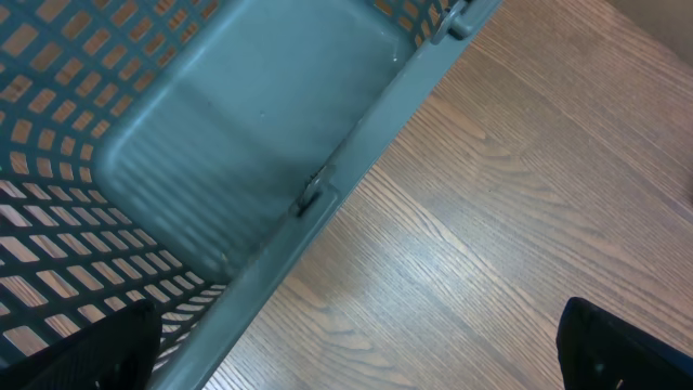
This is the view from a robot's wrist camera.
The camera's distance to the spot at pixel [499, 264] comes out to 41.6 centimetres.
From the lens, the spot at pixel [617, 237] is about 42.3 centimetres away.
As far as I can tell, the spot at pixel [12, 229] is 25.9 centimetres from the camera.
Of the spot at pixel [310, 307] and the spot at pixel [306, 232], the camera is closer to the spot at pixel [306, 232].
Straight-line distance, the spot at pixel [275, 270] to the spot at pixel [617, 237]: 45.7 centimetres.
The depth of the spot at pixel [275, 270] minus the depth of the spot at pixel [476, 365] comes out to -26.3 centimetres.
